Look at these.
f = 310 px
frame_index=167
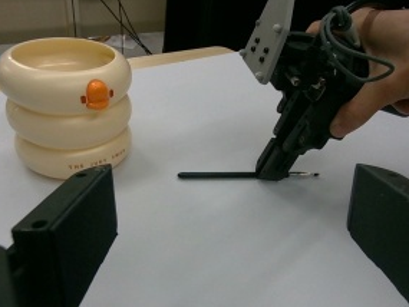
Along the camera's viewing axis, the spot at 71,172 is 26.5 cm out.
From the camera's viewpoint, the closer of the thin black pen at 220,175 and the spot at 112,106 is the spot at 112,106.
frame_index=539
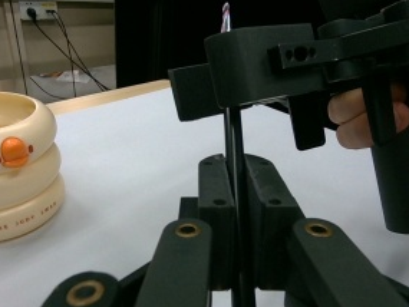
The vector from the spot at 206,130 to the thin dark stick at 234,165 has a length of 40.3 cm.
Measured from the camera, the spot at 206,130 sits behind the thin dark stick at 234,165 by 40.1 cm.
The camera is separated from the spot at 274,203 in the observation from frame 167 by 29.3 cm.
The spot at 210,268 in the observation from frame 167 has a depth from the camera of 22.5 cm.
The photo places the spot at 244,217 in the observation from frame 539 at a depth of 8.6 cm.
